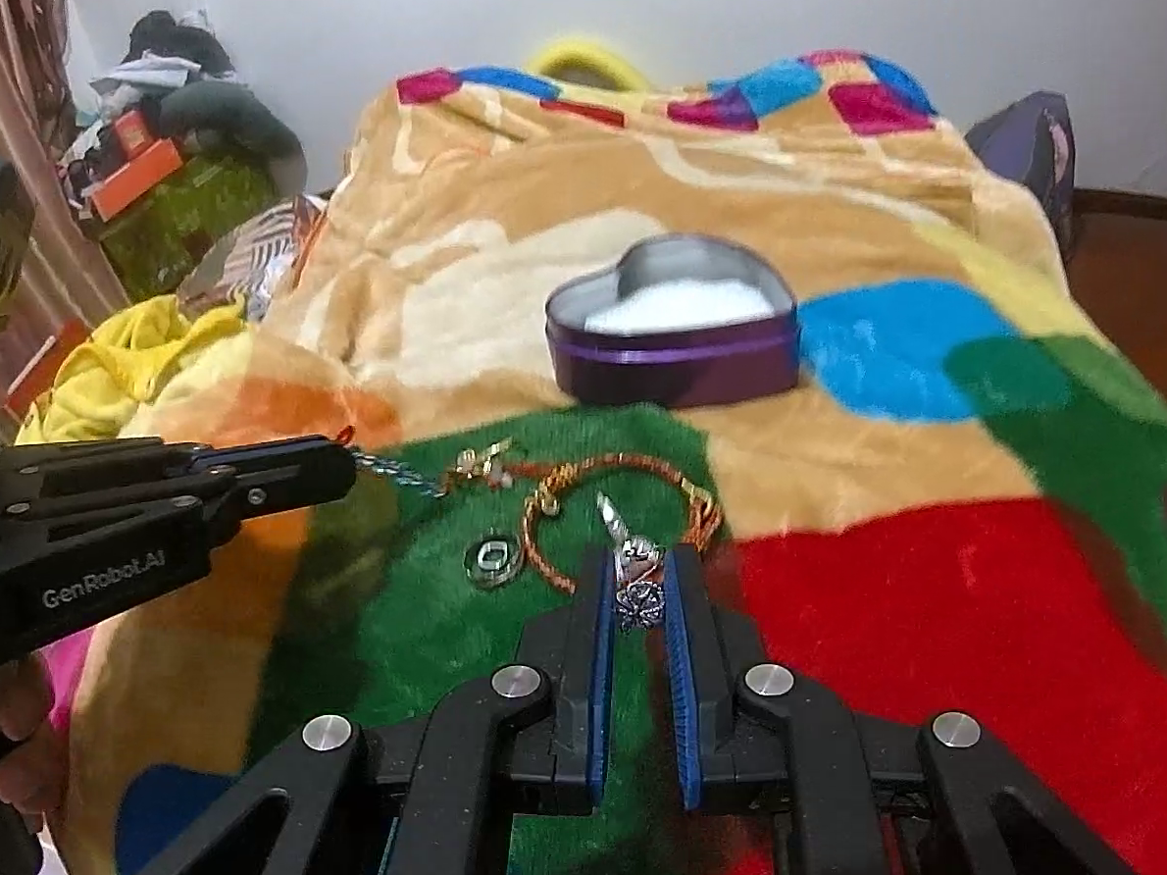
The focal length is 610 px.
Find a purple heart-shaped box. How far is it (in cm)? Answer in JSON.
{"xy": [732, 361], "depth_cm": 21.9}
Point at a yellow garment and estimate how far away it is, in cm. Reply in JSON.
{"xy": [126, 361], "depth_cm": 53.6}
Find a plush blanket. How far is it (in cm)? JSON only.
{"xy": [971, 516], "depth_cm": 16.0}
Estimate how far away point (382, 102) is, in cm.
69.7
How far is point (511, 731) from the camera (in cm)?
7.2
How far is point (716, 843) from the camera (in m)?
0.113
